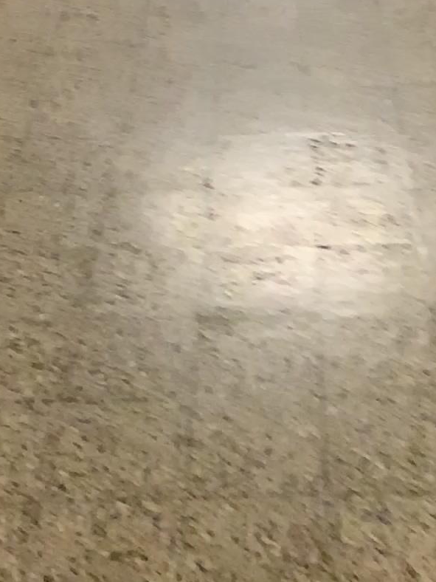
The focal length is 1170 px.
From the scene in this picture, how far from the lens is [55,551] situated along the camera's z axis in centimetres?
163

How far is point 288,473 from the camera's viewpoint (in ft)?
5.60

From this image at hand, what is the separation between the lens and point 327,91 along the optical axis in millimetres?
2591

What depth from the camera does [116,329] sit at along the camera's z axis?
6.47 ft

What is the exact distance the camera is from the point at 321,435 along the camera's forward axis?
1.76 m

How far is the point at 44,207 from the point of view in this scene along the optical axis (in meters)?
2.27

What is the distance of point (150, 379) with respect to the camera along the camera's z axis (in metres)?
1.87

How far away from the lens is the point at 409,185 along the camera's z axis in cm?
227

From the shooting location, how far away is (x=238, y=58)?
2735 mm
